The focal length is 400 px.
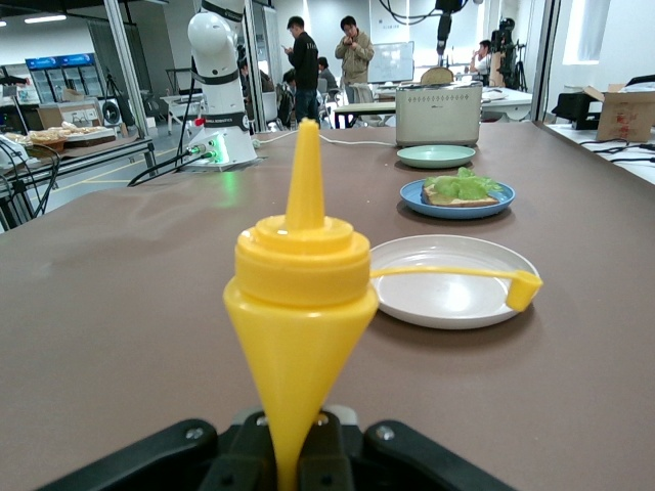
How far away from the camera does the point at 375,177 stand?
3.062ft

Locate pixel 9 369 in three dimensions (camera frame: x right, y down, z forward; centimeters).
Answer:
(-30.3, 11.6, 37.2)

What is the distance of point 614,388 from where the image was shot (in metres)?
0.30

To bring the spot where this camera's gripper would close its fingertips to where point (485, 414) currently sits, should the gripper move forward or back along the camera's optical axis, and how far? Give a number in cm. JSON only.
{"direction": "forward", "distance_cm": 12.5}

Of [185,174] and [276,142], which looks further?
[276,142]

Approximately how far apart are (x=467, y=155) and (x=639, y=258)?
592 mm

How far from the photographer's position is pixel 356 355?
14.13 inches

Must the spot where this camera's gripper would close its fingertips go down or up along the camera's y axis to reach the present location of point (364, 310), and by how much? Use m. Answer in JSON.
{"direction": "up", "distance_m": 0.043}

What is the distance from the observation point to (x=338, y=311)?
0.337 feet

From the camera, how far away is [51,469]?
271mm

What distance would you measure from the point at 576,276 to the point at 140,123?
2.05 meters

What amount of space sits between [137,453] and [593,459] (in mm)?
277

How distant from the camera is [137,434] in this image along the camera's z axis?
29.4 cm

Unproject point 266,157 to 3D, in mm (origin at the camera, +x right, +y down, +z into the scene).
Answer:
(-202, -287, 1259)

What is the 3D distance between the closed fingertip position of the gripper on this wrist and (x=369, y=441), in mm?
61

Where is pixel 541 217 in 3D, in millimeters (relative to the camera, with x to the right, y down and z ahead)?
(344, -49, 640)

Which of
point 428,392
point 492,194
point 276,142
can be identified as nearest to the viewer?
point 428,392

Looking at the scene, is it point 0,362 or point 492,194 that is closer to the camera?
point 0,362

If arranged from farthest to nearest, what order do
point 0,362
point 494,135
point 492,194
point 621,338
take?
point 494,135 > point 492,194 > point 0,362 > point 621,338

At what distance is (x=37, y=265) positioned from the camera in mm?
590

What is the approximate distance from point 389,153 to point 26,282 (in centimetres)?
92.6

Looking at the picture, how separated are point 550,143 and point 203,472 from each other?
1311 millimetres

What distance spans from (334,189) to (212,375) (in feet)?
1.90

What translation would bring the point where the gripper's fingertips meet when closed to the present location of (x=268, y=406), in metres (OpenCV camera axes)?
(-0.006, -0.015, -0.054)

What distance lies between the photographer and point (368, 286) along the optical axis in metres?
0.11

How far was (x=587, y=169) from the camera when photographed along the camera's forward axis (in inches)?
34.97
